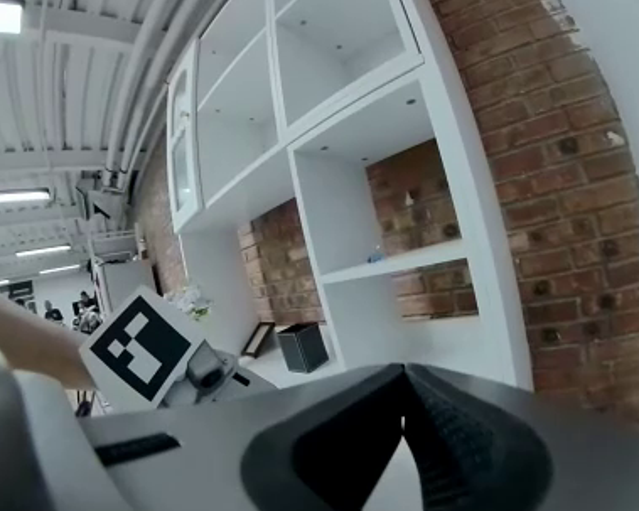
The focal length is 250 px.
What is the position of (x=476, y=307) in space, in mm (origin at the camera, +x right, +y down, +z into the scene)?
(361, 132, 519)

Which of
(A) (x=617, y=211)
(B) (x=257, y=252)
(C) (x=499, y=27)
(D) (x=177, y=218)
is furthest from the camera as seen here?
(B) (x=257, y=252)

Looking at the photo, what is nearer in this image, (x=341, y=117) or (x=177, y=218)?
(x=341, y=117)

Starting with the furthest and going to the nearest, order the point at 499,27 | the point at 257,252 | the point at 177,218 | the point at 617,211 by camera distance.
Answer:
the point at 257,252 > the point at 177,218 > the point at 499,27 > the point at 617,211

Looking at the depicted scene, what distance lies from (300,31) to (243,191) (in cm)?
41.0

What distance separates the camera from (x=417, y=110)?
35.0cm

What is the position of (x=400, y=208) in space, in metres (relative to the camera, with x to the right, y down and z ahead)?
(0.204, -0.122, 0.625)

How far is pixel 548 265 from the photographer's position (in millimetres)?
383

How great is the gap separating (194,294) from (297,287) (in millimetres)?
355

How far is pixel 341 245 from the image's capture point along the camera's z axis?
1.616ft

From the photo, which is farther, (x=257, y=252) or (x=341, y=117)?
(x=257, y=252)

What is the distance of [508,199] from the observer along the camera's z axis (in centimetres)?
42.6

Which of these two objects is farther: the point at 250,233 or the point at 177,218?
the point at 250,233

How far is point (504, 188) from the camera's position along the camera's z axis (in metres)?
0.427

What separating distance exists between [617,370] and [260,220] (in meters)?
1.252

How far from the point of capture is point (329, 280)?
1.426 ft

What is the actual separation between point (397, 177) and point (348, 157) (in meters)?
0.172

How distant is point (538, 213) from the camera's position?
1.262 ft

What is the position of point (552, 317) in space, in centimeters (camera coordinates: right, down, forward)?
(48.2, 14.8, 38.9)

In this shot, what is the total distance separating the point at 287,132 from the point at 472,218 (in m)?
0.357

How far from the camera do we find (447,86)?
261 millimetres

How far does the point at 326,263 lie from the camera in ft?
1.500

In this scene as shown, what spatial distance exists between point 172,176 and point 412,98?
885mm
